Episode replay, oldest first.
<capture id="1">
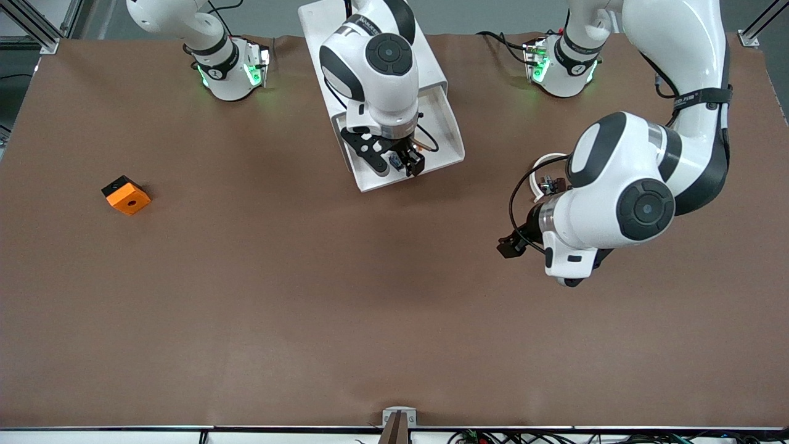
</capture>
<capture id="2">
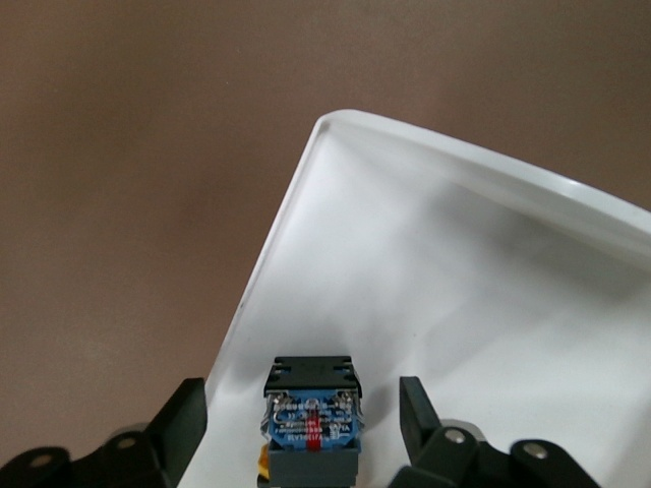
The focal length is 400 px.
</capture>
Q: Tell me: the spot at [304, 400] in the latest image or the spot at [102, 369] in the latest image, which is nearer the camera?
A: The spot at [304, 400] in the latest image, it seems.
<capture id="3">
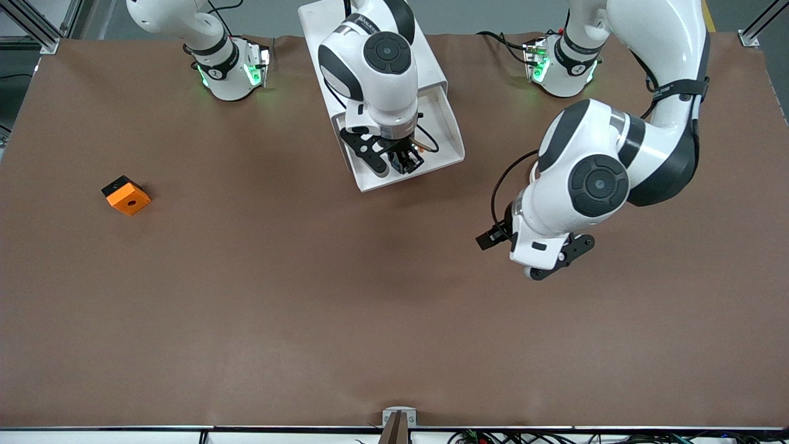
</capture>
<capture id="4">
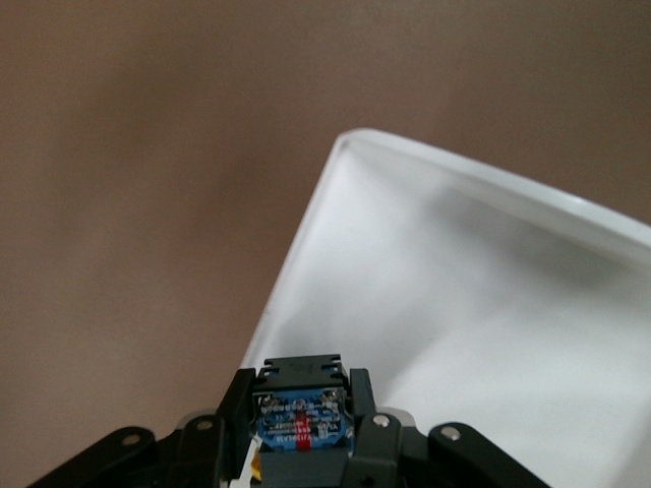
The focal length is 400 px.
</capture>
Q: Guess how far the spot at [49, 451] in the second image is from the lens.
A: 10.4 cm or so.
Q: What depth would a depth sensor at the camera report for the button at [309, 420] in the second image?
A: I'd estimate 13.8 cm.
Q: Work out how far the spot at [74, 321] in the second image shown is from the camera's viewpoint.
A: 37.8 cm.
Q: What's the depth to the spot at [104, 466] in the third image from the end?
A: It's about 9.9 cm away.
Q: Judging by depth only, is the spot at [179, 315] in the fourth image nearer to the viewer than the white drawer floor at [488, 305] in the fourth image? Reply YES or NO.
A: NO
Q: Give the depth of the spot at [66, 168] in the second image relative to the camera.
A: Roughly 35.5 cm.
